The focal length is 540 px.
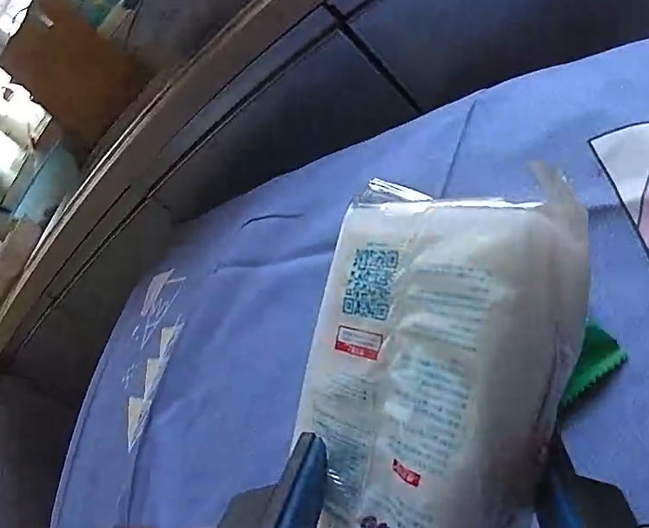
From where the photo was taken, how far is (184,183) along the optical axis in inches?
29.48

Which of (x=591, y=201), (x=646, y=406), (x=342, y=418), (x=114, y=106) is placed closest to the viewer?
(x=342, y=418)

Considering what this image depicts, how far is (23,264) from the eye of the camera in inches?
43.17

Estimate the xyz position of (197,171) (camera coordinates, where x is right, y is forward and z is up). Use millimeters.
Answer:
(-180, 734, 129)

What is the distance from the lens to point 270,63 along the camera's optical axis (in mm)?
617

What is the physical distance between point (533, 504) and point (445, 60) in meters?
0.590

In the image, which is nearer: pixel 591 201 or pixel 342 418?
pixel 342 418

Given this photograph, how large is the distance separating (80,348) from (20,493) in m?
0.397

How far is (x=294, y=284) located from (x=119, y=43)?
0.992 m

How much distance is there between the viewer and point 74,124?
4.039ft

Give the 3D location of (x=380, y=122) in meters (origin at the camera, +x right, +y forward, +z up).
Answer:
(0.066, 0.663, 0.180)

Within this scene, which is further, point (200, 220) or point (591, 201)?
point (200, 220)

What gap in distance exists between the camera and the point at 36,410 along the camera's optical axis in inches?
46.28

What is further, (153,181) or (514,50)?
(153,181)

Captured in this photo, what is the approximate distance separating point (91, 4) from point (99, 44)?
0.099 meters

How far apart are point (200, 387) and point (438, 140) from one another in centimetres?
26.1

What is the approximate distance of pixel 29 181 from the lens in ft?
3.868

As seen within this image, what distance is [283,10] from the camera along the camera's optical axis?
1.863ft

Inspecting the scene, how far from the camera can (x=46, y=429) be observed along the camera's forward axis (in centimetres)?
117.6

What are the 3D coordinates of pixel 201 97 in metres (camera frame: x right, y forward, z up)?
(-0.163, 0.654, 0.211)

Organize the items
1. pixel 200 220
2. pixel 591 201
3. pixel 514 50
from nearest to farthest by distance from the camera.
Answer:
pixel 591 201, pixel 514 50, pixel 200 220

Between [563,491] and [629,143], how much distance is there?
0.196m

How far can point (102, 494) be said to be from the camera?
0.482 m
